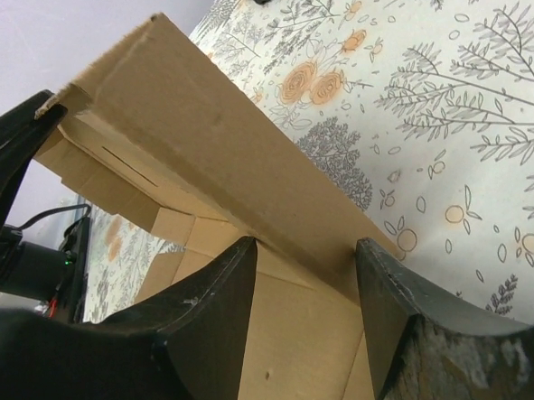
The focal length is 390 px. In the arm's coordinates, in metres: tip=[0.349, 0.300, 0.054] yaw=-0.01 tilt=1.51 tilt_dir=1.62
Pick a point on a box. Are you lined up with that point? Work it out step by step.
Box: pixel (163, 148)
Going straight down, the gripper lands at: (305, 246)
Gap right in the picture ≈ 0.008 m, ignoring height (the point only appears left of the landing spot because of the viewpoint)
Gap up in the picture ≈ 0.001 m
Picture right, in the arm's axes = (cos(yaw), sin(yaw)) = (cos(-0.01), sin(-0.01)) = (1.000, -0.010)
Picture up, in the arm's axes = (-sin(yaw), cos(yaw)) = (0.010, 1.000)
Move = gap right × picture right + gap up × picture up = 0.008 × (1.000, -0.010) + 0.001 × (0.010, 1.000) = (0.008, 0.001) m
Target = tip + move = (0.349, 0.300) + (0.008, 0.001) = (0.357, 0.301) m
Length of the move = √(0.008² + 0.001²) = 0.008 m
Lined up (within 0.02 m)? 0.008 < 0.02, so yes
